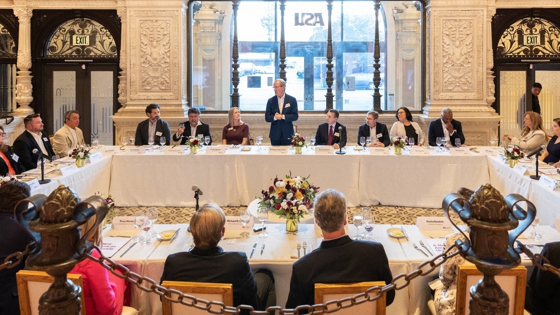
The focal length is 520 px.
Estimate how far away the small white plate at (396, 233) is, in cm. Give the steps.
Opposite edges: (386, 232), (404, 233)
True size ≈ 11.2 cm
Size in pixels = √((404 - 386)² + (233 - 232)²) = 18 px
Distance from the camera = focal length × true size / size in pixels = 520 × 11.2 / 18 = 323.6 cm
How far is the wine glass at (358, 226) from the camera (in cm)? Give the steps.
Opposite edges: (357, 214), (357, 239)
True size ≈ 15.1 cm
Size in pixels = 239 - 214 = 25 px
Distance from the camera = focal length × true size / size in pixels = 520 × 15.1 / 25 = 314.1 cm
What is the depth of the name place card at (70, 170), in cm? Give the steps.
Opposite edges: (60, 172), (77, 166)
True size ≈ 16.8 cm
Size in pixels = √((77 - 60)² + (172 - 166)²) = 18 px
Distance from the camera = focal length × true size / size in pixels = 520 × 16.8 / 18 = 485.3 cm
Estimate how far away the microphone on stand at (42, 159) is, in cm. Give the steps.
Opposite edges: (36, 148), (44, 184)
True size ≈ 31.4 cm
Size in pixels = √((44 - 36)² + (184 - 148)²) = 37 px
Distance from the camera = focal length × true size / size in pixels = 520 × 31.4 / 37 = 441.3 cm
